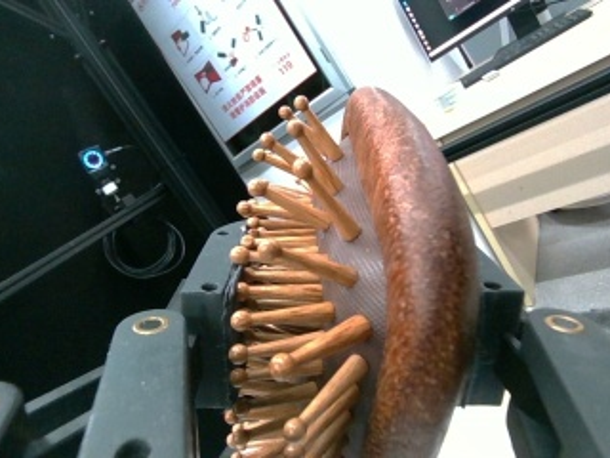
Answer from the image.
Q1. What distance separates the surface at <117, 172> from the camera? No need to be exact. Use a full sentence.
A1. From where the picture was taken, the surface at <117, 172> is about 1.4 meters away.

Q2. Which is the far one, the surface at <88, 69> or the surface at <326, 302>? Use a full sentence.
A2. Ranking the surface at <88, 69> and the surface at <326, 302> by depth, the farther comes out as the surface at <88, 69>.

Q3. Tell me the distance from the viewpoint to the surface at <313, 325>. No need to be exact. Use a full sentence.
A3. The distance between the camera and the surface at <313, 325> comes out to 0.1 meters.

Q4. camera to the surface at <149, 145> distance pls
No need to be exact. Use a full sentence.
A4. The z-distance from the camera to the surface at <149, 145> is 1.4 meters.

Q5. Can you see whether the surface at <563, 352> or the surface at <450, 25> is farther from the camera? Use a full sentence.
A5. Given the surface at <563, 352> and the surface at <450, 25>, the farther one from the lens is the surface at <450, 25>.

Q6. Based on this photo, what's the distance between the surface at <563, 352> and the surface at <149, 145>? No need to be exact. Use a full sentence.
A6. distance from the surface at <563, 352> to the surface at <149, 145> is roughly 1.5 meters

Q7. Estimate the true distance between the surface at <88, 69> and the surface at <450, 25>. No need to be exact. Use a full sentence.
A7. As the crow flies, the surface at <88, 69> to the surface at <450, 25> is 1.2 meters.

